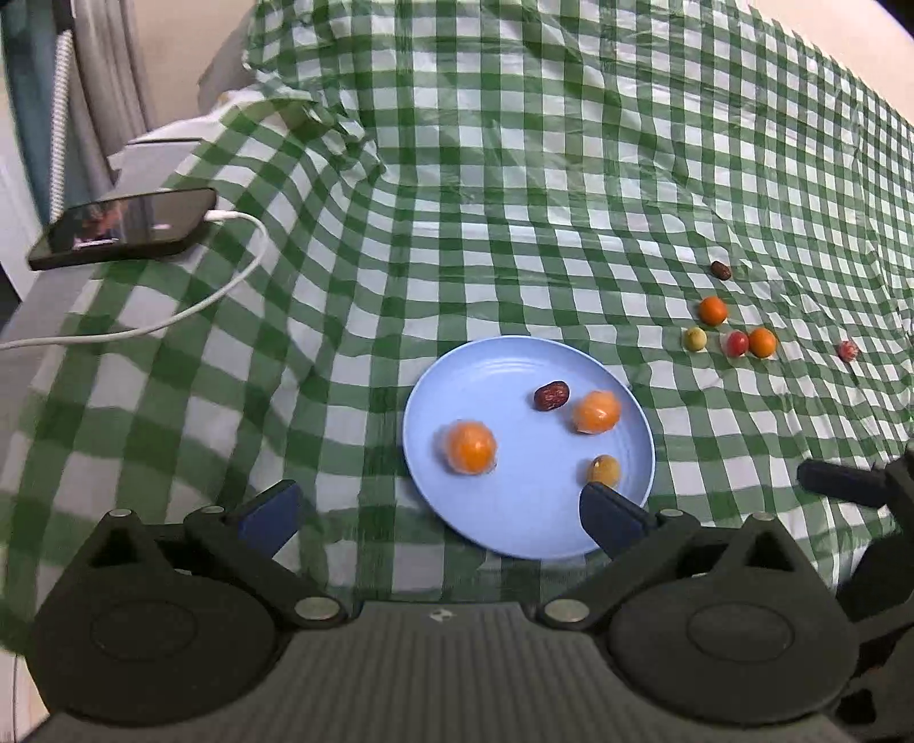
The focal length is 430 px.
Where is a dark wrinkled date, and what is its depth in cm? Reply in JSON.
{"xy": [550, 395], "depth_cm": 33.9}
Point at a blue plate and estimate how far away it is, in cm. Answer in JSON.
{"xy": [518, 509], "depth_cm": 29.3}
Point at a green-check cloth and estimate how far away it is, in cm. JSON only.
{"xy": [452, 174], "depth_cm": 54.4}
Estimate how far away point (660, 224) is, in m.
0.542
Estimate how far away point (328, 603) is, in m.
0.060
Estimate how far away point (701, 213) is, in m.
0.536
